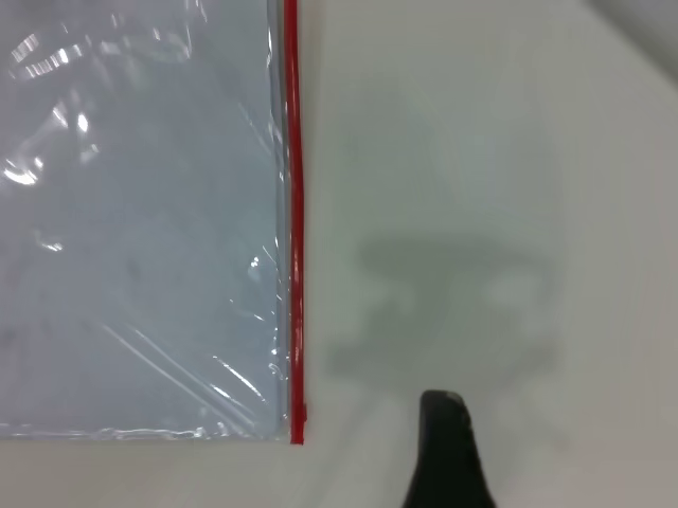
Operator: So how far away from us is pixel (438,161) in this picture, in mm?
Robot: around 466 millimetres
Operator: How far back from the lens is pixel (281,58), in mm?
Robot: around 460 millimetres
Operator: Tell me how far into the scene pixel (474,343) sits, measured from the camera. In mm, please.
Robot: around 469 millimetres
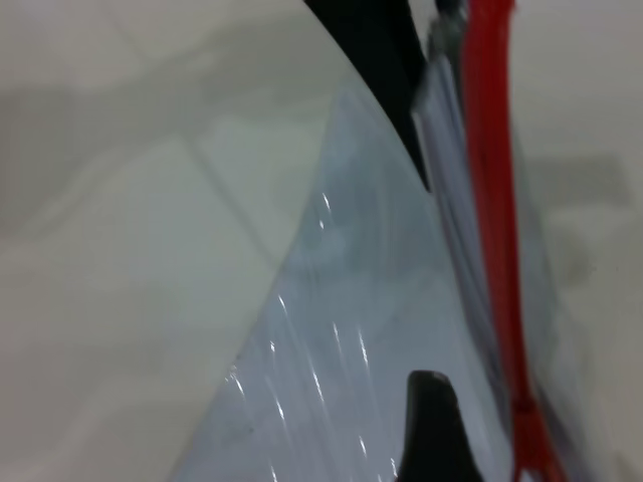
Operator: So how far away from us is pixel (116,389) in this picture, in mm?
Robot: around 303 millimetres
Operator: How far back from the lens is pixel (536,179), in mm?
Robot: around 288 millimetres
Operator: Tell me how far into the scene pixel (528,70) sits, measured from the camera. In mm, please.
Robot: around 310 millimetres
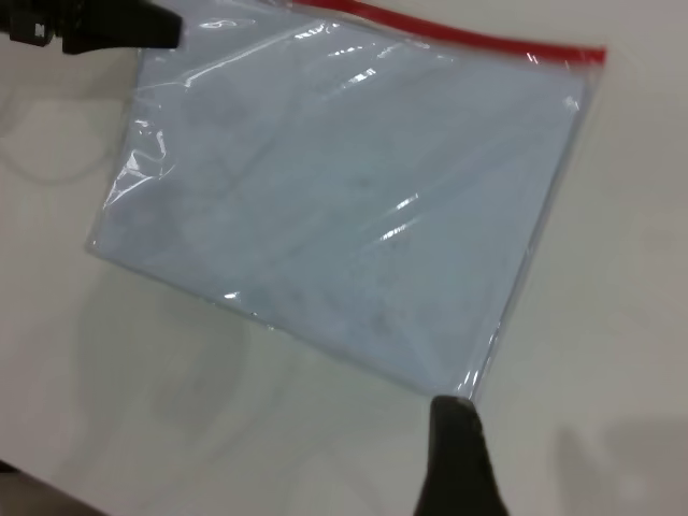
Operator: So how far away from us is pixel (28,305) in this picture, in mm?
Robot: around 506 millimetres
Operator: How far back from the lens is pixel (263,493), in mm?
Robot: around 415 millimetres
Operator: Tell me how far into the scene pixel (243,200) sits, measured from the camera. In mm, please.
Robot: around 466 millimetres
